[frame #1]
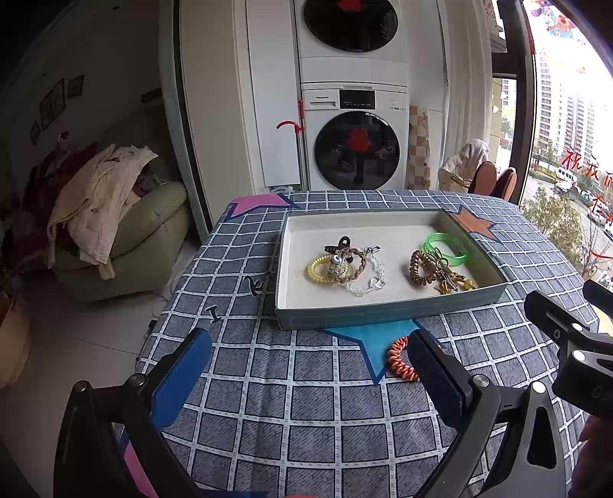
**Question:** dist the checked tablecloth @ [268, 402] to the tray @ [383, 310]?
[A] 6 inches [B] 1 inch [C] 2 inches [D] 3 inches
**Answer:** A

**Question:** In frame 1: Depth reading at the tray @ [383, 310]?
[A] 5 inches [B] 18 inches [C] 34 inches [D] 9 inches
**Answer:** D

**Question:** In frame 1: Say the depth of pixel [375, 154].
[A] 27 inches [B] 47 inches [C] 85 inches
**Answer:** B

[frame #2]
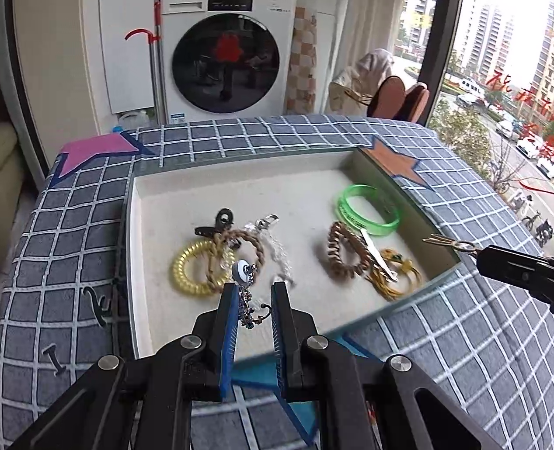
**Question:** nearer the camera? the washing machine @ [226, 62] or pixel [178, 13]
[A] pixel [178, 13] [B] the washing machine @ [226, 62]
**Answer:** A

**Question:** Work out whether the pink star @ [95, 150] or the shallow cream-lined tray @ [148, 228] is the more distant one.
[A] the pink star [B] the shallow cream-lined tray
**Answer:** A

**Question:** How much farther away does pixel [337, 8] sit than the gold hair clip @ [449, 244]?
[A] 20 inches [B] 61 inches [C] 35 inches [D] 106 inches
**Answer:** C

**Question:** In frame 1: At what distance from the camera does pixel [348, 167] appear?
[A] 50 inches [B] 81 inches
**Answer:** A

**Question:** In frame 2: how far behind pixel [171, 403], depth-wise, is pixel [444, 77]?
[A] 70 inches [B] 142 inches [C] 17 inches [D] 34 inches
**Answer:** D

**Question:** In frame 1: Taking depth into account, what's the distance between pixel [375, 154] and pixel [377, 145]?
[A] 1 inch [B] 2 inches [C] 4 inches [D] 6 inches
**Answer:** B

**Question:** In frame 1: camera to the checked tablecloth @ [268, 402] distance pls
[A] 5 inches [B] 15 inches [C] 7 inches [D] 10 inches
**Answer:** C

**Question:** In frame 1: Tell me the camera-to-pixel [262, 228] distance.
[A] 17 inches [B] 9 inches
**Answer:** A

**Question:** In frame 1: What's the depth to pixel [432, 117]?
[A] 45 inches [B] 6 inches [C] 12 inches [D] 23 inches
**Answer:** A

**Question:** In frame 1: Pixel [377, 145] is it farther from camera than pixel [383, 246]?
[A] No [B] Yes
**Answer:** B

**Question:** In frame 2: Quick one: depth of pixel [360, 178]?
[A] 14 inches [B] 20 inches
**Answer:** A

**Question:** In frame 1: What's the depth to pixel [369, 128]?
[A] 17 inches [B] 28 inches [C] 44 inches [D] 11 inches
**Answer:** C

